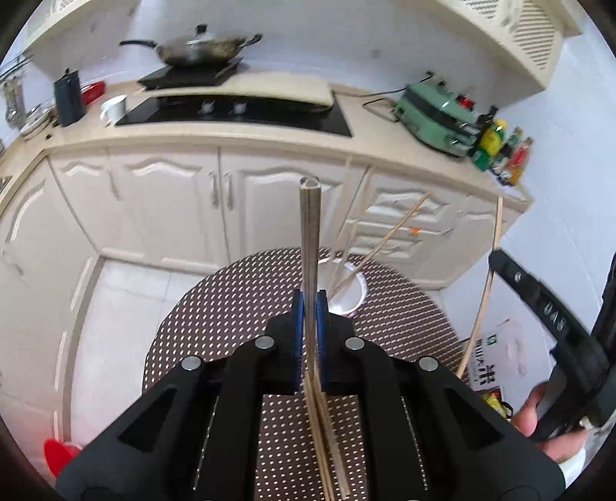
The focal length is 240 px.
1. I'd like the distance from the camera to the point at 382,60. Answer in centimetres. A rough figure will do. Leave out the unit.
81
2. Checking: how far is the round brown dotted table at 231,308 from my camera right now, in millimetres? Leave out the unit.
356
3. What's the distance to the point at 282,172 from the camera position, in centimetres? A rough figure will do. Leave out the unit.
64
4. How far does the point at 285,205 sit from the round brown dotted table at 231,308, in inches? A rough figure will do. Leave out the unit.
17
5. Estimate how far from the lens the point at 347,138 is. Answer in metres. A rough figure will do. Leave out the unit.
0.62
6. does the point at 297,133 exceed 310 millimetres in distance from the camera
yes
